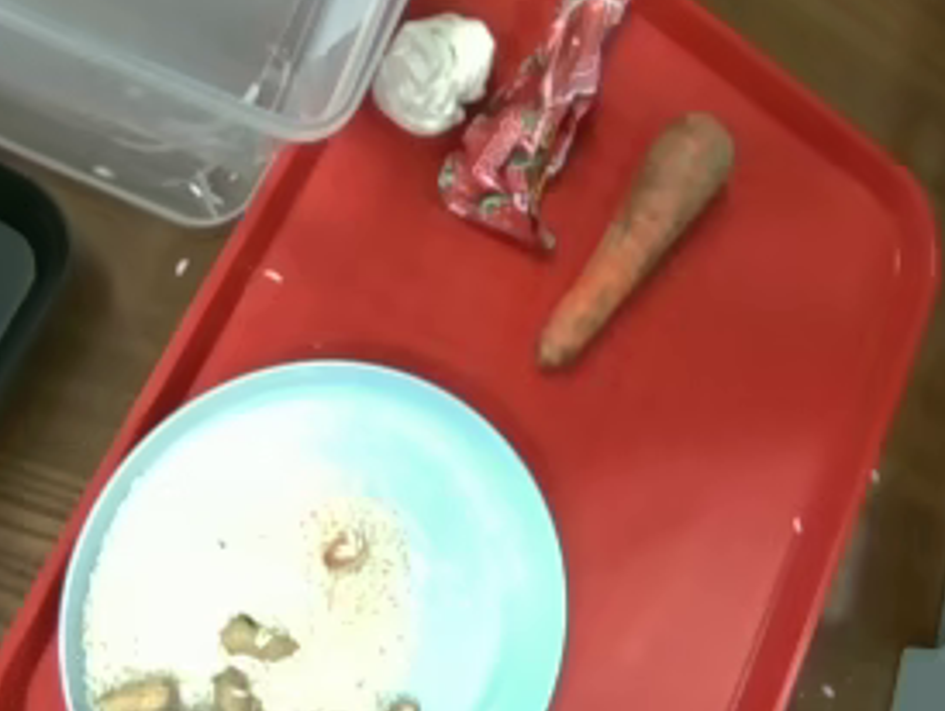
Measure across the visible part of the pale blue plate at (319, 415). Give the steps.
True span ≈ 18.3 cm
Edges: (60, 626), (563, 626)
Span in the image = 563 − 60 = 503 px
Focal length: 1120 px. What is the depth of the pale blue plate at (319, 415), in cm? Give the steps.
Distance = focal length × true span ÷ span in the image = 1120 × 18.3 ÷ 503 = 40.7 cm
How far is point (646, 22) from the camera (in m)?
0.504
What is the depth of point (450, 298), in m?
0.452
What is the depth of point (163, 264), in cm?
40.7
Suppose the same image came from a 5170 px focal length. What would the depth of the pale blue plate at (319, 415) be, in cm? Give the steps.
Distance = focal length × true span ÷ span in the image = 5170 × 18.3 ÷ 503 = 188.1 cm
